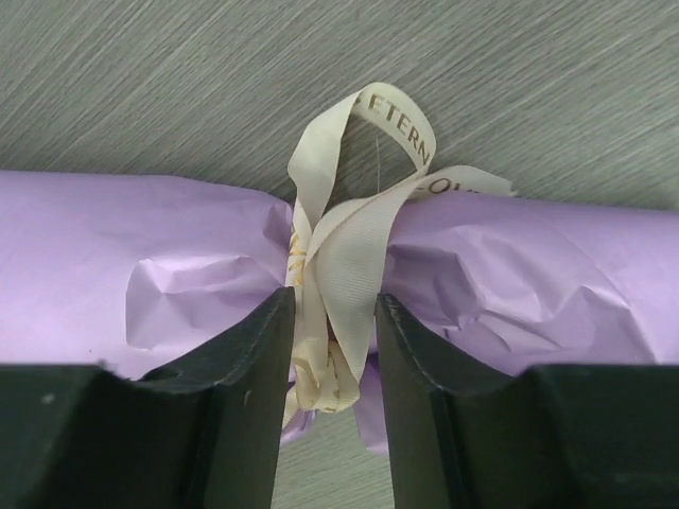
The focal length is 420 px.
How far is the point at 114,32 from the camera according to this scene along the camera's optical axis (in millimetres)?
240

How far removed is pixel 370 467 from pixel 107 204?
0.19 m

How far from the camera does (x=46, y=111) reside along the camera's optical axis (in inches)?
10.31

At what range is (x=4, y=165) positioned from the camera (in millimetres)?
278

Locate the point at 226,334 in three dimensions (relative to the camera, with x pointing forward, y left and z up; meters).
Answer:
(0.101, 0.028, -0.020)

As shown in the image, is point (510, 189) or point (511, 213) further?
point (510, 189)

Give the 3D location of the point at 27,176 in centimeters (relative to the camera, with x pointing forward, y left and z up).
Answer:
(18.4, 14.0, 3.5)

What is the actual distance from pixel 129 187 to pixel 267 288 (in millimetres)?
76

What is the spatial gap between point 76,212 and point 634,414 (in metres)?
0.19

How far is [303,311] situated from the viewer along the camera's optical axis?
0.15 metres

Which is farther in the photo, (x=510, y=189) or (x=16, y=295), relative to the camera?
(x=510, y=189)

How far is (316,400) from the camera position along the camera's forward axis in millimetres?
148

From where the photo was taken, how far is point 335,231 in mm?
147

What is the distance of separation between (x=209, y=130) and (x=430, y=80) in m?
0.12

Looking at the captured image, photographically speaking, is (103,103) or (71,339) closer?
(71,339)

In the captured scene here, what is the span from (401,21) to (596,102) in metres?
0.09

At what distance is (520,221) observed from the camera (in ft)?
0.44

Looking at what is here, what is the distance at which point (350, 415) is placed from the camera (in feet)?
0.75

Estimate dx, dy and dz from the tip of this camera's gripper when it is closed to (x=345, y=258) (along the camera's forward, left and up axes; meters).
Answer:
(-0.003, -0.004, 0.017)

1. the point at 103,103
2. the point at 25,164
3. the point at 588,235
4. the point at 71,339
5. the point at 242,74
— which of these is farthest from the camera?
the point at 25,164

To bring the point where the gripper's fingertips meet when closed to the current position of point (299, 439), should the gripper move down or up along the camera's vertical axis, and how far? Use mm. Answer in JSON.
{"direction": "down", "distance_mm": 89}

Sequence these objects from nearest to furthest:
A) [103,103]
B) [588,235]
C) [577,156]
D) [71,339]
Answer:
[588,235]
[71,339]
[577,156]
[103,103]

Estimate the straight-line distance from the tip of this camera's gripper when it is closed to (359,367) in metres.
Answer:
0.02

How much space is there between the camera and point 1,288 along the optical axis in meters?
0.16

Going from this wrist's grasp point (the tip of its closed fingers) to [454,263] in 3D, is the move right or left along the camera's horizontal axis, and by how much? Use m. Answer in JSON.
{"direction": "right", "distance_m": 0.040}

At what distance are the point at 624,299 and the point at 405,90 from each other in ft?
0.43

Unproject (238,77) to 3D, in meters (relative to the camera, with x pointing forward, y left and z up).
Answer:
(0.222, 0.055, 0.094)
